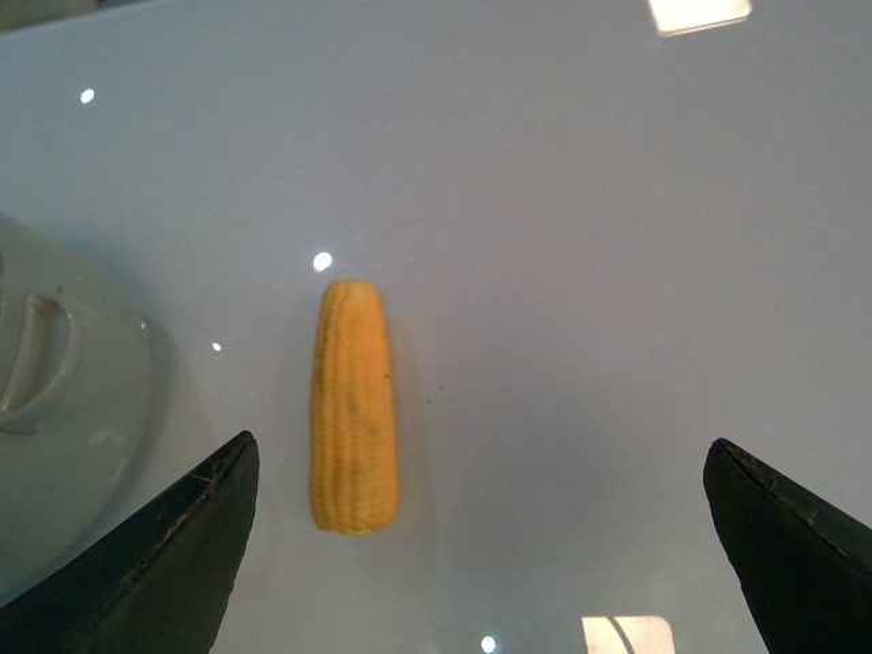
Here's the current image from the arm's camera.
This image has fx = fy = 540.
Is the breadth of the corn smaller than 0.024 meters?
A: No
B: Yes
A
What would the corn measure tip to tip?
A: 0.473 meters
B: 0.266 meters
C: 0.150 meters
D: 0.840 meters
C
